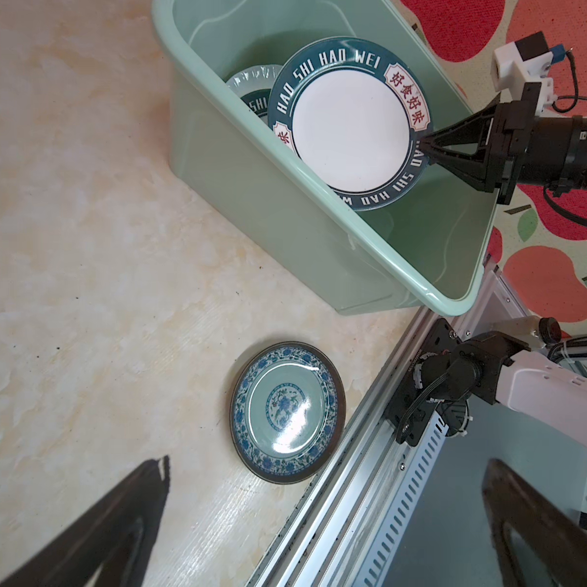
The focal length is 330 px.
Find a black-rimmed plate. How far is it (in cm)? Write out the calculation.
Position in the image: (289, 400)
Edges: (230, 412), (345, 412)
Size in the image = 345 − 230 = 115 px
True size ≈ 14.7 cm
Depth = focal length × true size ÷ size in the image = 330 × 14.7 ÷ 115 = 42.2 cm
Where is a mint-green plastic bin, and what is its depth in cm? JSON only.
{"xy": [396, 255], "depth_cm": 29.0}
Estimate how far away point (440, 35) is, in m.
0.507
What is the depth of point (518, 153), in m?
0.273
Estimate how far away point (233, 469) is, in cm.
36.4
